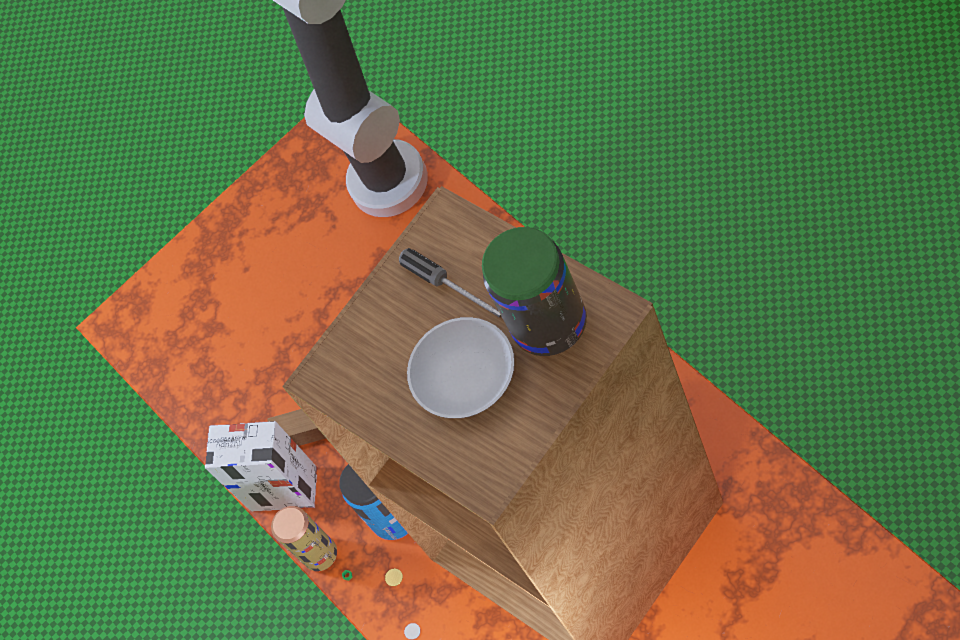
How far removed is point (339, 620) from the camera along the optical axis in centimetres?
326.9

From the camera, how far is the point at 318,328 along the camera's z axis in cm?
264.4

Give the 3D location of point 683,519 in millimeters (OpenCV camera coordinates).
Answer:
(264, 259, 2261)

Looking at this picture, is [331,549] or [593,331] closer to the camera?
[593,331]

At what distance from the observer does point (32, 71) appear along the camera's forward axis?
4.054 metres

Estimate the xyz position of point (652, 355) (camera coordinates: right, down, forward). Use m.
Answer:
(0.188, 0.039, 1.901)

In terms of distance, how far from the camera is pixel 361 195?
268.8 cm

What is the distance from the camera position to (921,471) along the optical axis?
10.231 feet

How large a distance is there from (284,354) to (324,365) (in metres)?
0.746

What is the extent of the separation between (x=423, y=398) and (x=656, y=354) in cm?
26.7

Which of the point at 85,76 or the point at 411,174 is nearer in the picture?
the point at 411,174

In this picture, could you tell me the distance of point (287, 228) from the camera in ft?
8.983

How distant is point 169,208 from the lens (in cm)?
378.4

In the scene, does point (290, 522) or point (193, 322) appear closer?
point (290, 522)

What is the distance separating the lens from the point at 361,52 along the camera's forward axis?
3.841 meters

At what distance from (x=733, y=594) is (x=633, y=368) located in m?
0.559

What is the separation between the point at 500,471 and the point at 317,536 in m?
0.661
